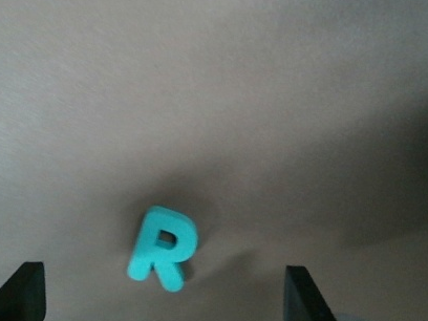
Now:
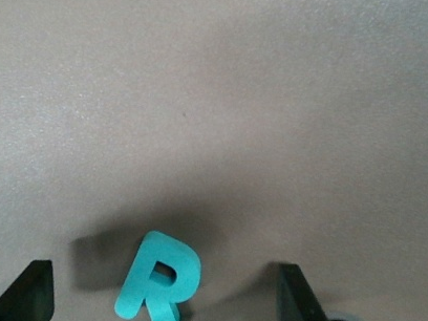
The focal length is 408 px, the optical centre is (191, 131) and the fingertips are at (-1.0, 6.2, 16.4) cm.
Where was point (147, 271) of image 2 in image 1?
[152, 239]
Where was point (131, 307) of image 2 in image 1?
[141, 270]
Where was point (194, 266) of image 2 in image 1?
[192, 232]
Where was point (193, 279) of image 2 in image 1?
[192, 242]
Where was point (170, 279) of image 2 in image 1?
[172, 244]
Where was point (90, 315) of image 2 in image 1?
[103, 275]
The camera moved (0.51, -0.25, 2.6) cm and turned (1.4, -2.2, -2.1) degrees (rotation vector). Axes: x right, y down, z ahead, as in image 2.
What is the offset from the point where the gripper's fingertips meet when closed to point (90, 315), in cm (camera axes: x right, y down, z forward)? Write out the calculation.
In image 1: (103, 275)
Lens distortion: small
Without the rotation = (103, 275) rotated by (-1.4, 2.2, 2.1) degrees = (113, 282)
Disparity in y = 282 − 315 = -33 px
Pixels from centre = 282 − 131 = 151 px
Depth = (focal length × move down − pixels from centre × move ahead) / disparity = (408 × (-0.25) − 151 × 2.6) / (-33) = (-102 − 392.6) / (-33) = -494.6 / (-33) = 15.0 cm
Right of the camera = (x − centre x) × depth / focal length = (90 − 191) × 15.0 / 408 = -3.7 cm
Down from the camera = (y − centre y) × depth / focal length = (315 − 131) × 15.0 / 408 = 6.8 cm
Offset = (right, down, depth) − fingertips = (-3.7, 6.8, 15.0) − (-1.0, 6.2, 16.4) = (-2.7, 0.6, -1.4) cm
Would the fingertips close on that exact spot? maybe
